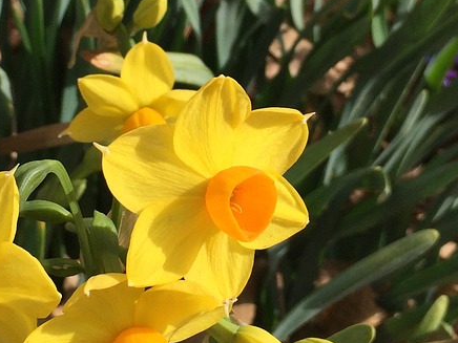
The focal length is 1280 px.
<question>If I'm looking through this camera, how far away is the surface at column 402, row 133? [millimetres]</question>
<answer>529</answer>
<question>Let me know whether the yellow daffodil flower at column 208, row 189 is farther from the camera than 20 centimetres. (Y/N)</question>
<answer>Y</answer>
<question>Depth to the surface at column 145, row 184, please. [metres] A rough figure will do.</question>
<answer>0.27</answer>
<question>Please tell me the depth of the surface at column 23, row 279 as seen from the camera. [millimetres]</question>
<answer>270</answer>
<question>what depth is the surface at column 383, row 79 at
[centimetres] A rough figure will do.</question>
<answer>52</answer>
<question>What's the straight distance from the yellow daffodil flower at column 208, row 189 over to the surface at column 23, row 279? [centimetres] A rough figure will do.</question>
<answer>4</answer>
